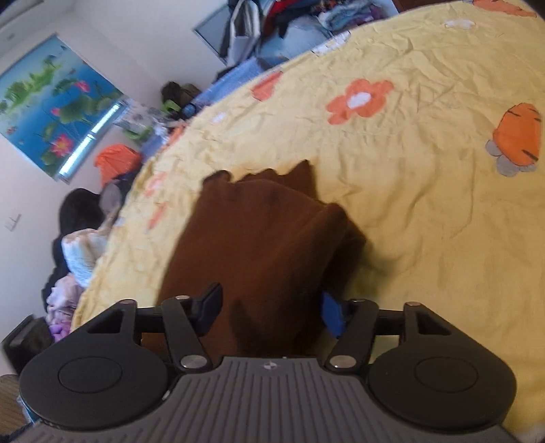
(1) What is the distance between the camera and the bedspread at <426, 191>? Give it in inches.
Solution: 6.5
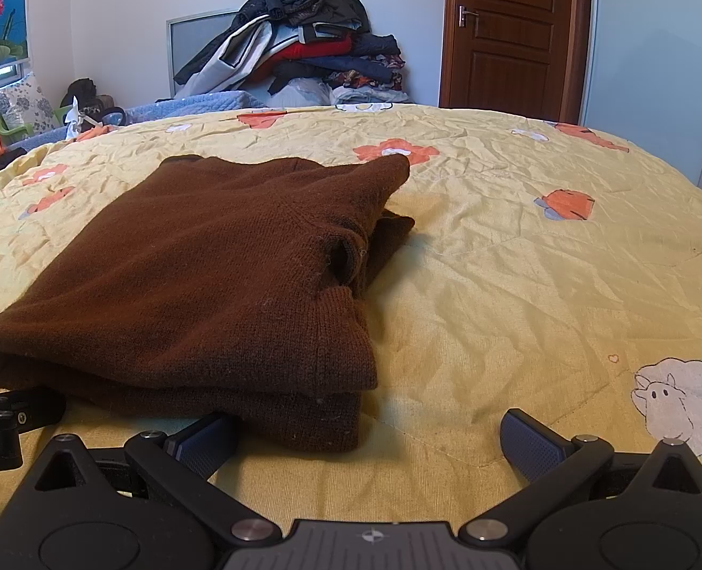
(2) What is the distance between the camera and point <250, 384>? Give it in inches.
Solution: 4.9
